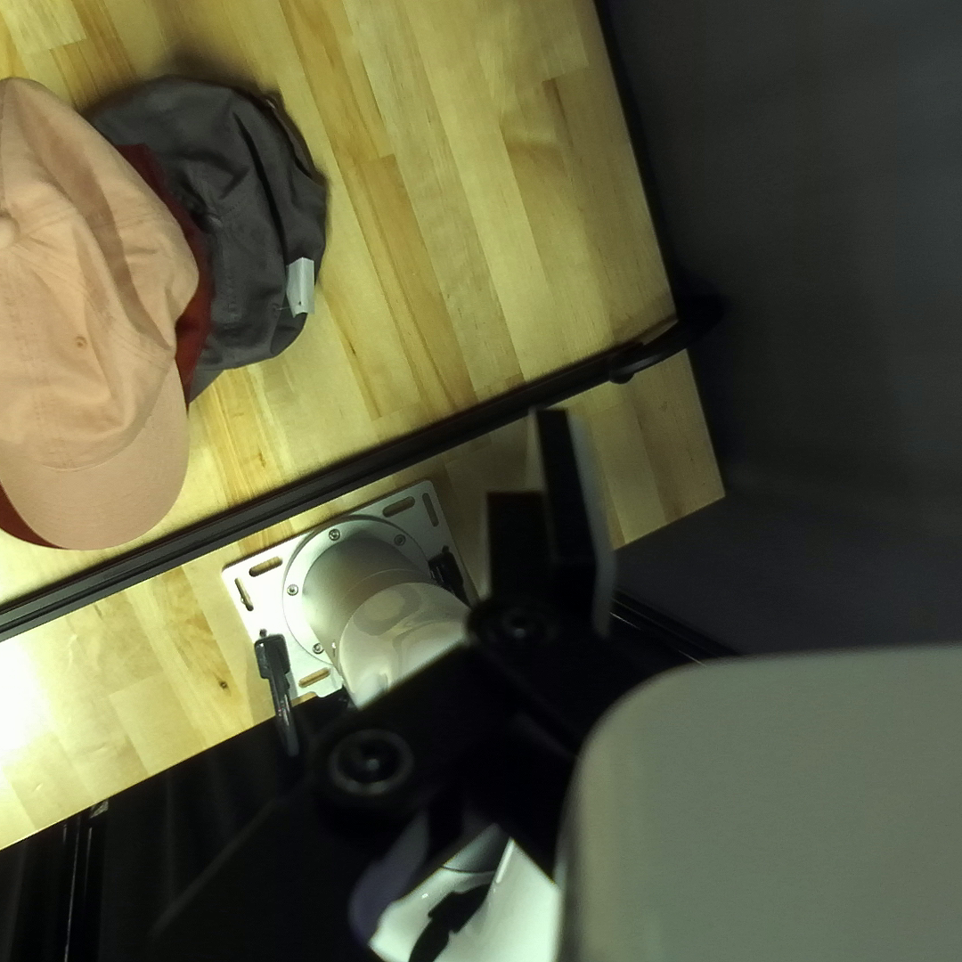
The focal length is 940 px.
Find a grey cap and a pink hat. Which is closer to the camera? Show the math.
Grey cap: at (222, 142), depth ≈ 61.5 cm
Pink hat: at (38, 252), depth ≈ 52.2 cm
Comparison: 52.2 < 61.5
Answer: pink hat
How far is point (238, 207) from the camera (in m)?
0.619
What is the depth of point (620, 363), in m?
0.777
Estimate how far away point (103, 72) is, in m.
0.638
